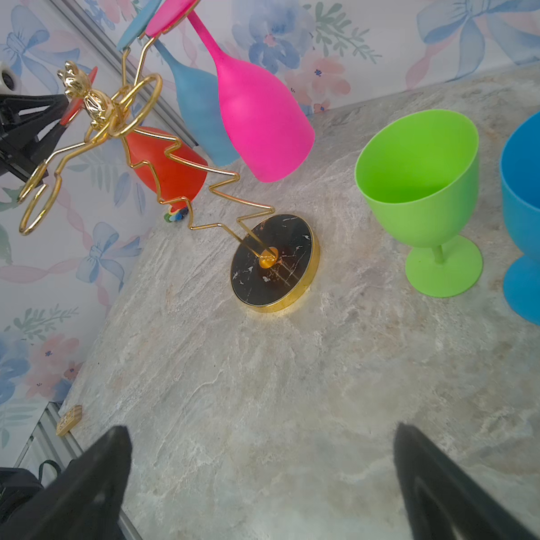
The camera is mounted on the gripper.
Give the horizontal offset in the image from the fingertips to the green cup seen at (418, 164). (Unit: inches) Number only. Count right as positive. 5.5
Estimate depth: the green cup seen at (418, 164). (Unit: inches) Number only. 10.4
Camera frame question: should the TCP go up or down to point at the green cup seen at (418, 164)? up
